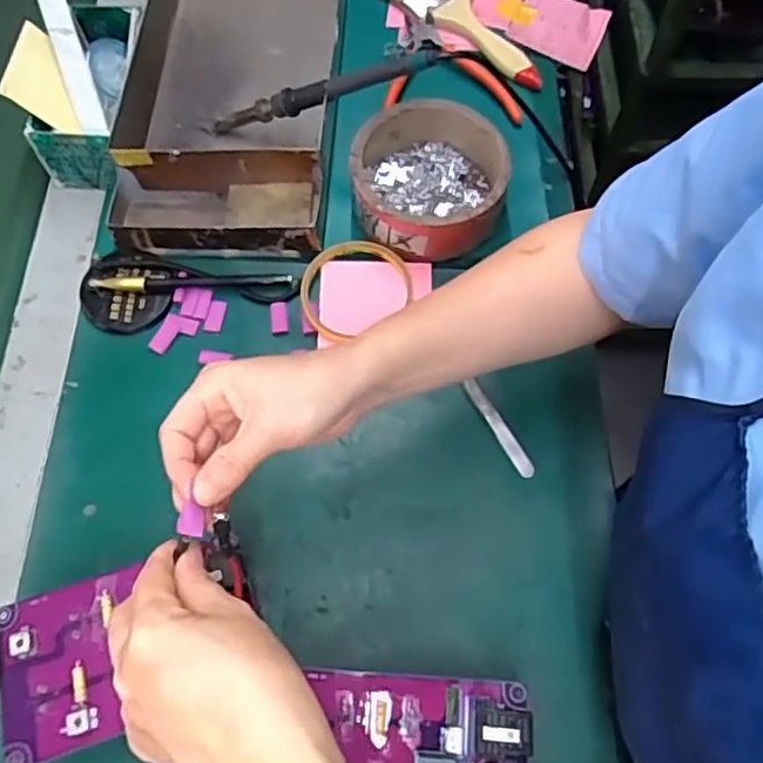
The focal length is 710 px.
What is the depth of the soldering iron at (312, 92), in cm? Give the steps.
Opposite edges: (211, 128), (443, 52)
Real size parallel to the image plane ≈ 19.6 cm
Apparent size = √((443 - 211)² + (128 - 52)²) = 244 px
Distance from the camera = focal length · real size / apparent size = 710 · 19.6 / 244 = 57.0 cm
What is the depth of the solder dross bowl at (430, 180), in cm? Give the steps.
Opposite edges: (431, 99), (431, 263)
Real size parallel to the image plane ≈ 13.2 cm
Apparent size = 263 - 99 = 164 px
Distance from the camera = focal length · real size / apparent size = 710 · 13.2 / 164 = 57.1 cm
